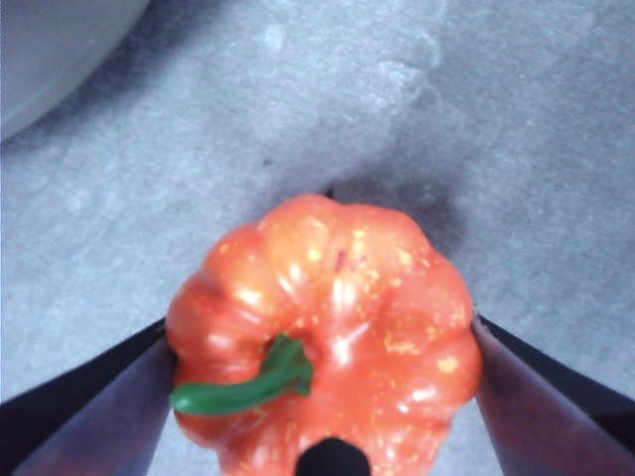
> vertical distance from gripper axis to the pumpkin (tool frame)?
up by 2.1 cm
